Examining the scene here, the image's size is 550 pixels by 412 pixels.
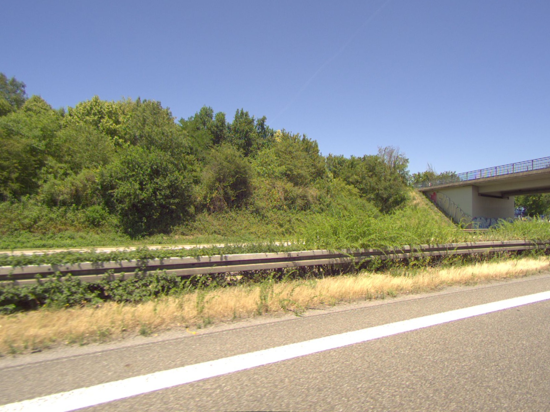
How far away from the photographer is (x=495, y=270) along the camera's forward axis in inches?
348

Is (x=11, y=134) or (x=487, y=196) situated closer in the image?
(x=11, y=134)

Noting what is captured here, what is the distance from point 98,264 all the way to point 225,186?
25475 millimetres

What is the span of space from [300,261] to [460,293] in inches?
121

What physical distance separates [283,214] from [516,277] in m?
24.9

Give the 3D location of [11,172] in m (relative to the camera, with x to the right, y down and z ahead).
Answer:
(-17.83, -2.20, 22.32)

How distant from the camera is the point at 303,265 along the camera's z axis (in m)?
7.27

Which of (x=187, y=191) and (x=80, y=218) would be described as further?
(x=187, y=191)

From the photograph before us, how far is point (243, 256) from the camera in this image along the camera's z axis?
20.4ft

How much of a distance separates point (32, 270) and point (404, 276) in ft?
21.8

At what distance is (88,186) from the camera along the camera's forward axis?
24548 millimetres

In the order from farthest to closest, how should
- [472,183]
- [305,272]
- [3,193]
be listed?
[472,183], [3,193], [305,272]

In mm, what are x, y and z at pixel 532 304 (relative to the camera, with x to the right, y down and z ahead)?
(4383, 1609, 5914)

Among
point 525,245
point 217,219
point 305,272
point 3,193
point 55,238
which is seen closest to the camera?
point 305,272

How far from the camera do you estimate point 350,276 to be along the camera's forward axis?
6.90 meters

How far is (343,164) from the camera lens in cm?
7288

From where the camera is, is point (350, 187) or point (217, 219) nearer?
point (217, 219)

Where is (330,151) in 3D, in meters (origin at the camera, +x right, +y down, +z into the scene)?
(12.11, -11.47, 75.25)

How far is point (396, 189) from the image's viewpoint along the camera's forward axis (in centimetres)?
5211

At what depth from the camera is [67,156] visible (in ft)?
84.8

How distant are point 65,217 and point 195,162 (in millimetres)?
11632

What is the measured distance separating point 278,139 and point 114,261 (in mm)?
44118

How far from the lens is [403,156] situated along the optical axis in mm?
58210
